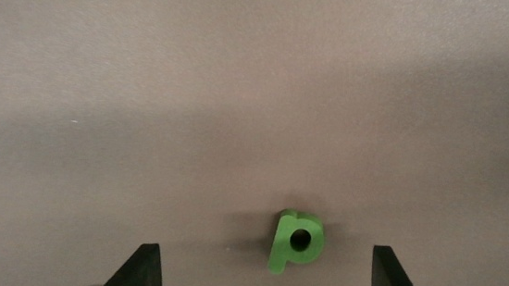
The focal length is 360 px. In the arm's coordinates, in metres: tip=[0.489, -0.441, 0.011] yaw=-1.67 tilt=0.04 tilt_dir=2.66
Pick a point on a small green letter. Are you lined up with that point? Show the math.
Small green letter: at (299, 241)
Where the gripper would land: (268, 253)
Offset right in the image ≈ 0.016 m
Offset up in the image ≈ 0.004 m
Image right, in the arm's axes = (cos(yaw), sin(yaw)) = (cos(-1.67), sin(-1.67)) = (-0.099, -0.995)
Image up, in the arm's axes = (-sin(yaw), cos(yaw)) = (0.995, -0.099)
Move = offset right × image right + offset up × image up = 0.016 × (-0.099, -0.995) + 0.004 × (0.995, -0.099) = (0.002, -0.016) m
New position = tip + move = (0.489, -0.441) + (0.002, -0.016) = (0.491, -0.457) m
Length of the move = √(0.002² + (-0.016)²) = 0.016 m
Lined up (within 0.02 m)? 0.016 < 0.02, so yes
